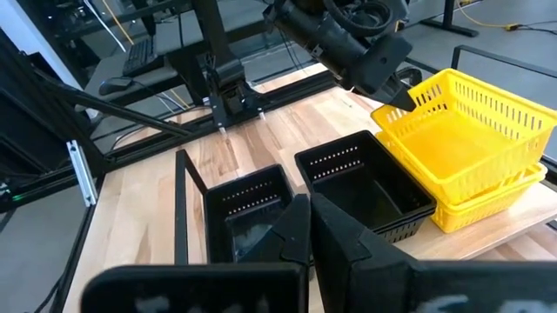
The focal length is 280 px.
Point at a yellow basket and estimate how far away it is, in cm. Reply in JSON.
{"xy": [471, 138], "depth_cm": 38.0}
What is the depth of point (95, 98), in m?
0.63
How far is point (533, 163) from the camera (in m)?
0.29
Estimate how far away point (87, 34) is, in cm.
327.5
